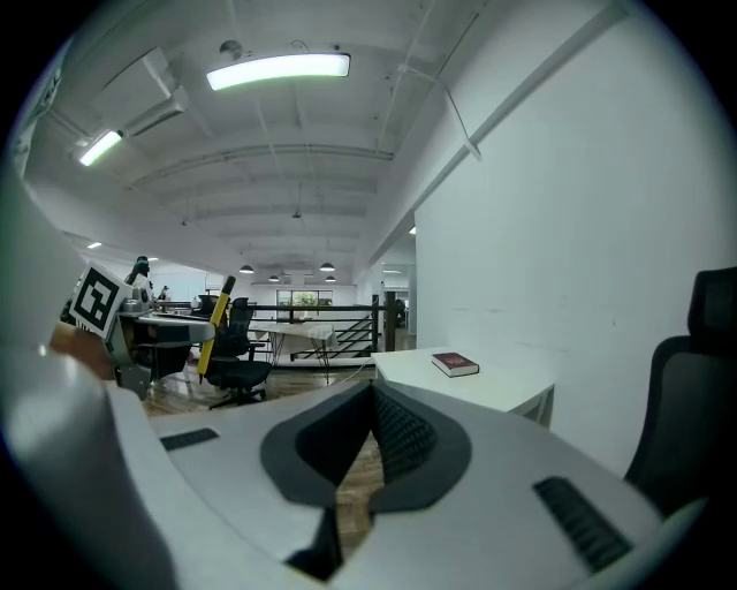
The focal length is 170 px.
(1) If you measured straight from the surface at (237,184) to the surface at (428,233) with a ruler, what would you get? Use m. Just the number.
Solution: 4.29
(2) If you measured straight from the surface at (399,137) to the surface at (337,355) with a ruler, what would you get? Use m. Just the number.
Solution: 3.93
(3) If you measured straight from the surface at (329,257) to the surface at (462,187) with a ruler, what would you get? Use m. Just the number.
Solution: 5.63
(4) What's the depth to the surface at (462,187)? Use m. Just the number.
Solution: 1.07
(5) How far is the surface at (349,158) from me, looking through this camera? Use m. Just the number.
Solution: 2.72
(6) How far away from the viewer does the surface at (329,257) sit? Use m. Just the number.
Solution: 6.22
